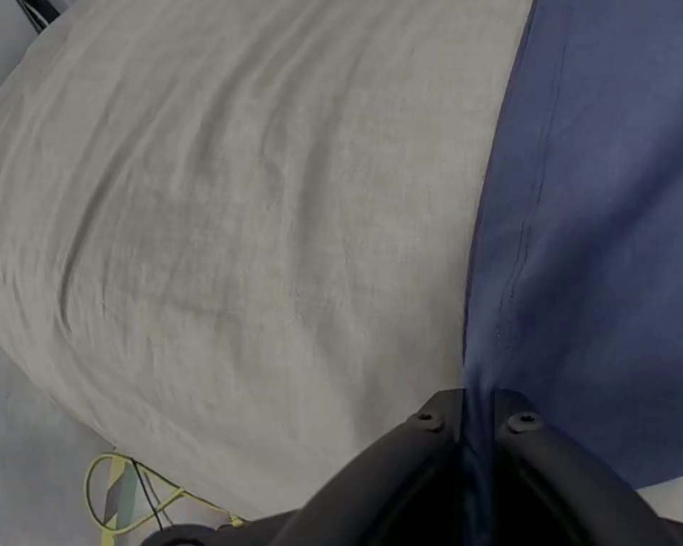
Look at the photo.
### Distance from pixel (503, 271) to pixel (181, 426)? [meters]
0.138

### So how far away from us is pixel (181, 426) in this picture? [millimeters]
156

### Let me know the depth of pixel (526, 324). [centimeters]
11.4

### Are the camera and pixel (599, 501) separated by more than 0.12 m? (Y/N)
N.

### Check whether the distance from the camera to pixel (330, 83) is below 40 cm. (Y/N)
Y.

